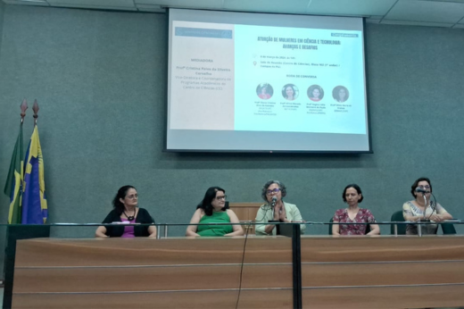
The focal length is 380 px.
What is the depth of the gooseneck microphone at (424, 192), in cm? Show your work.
Edge pixels: (418, 185), (429, 219)
Actual span parallel to the image plane ≈ 24.9 cm
Span in the image = √((429 − 418)² + (219 − 185)²) = 36 px
Distance = focal length × actual span / span in the image = 380 × 24.9 / 36 = 262.8 cm
